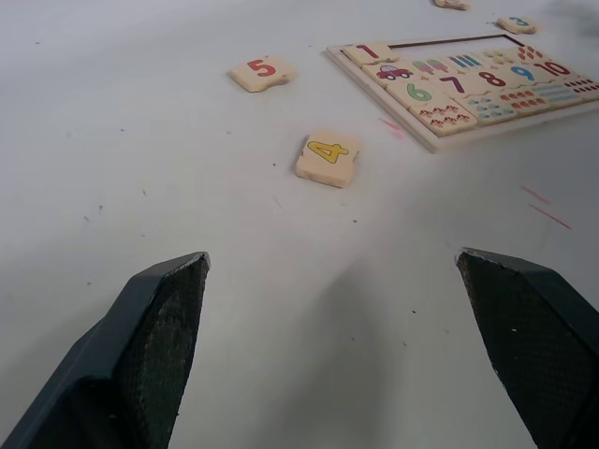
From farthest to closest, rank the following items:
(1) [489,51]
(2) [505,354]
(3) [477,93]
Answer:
(1) [489,51] > (3) [477,93] > (2) [505,354]

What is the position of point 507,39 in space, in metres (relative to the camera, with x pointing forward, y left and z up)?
(0.366, -0.205, 0.178)

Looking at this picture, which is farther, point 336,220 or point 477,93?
point 477,93

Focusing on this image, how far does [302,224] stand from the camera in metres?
0.161

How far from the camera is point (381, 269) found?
14.9cm

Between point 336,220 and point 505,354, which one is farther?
point 336,220

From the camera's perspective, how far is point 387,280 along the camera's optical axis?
0.478ft

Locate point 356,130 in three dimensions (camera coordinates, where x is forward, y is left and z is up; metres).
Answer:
(0.219, -0.033, 0.052)

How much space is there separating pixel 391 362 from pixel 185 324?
0.236ft

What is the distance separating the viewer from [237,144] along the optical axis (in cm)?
19.4

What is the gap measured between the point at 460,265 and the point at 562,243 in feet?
0.347

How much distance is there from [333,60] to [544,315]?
10.00 inches

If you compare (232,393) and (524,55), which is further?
(524,55)

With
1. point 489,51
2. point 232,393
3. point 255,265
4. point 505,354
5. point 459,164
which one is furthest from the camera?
point 489,51

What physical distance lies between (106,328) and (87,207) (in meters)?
0.107

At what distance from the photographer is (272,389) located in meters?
0.112

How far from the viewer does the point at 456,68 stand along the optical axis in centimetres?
29.2

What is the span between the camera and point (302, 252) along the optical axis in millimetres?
150

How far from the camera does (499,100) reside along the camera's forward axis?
263 millimetres

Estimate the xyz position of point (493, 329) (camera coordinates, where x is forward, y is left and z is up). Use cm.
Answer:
(8.7, -4.5, -2.6)

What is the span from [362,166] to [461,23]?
0.948ft

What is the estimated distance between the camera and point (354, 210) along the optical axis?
172 millimetres
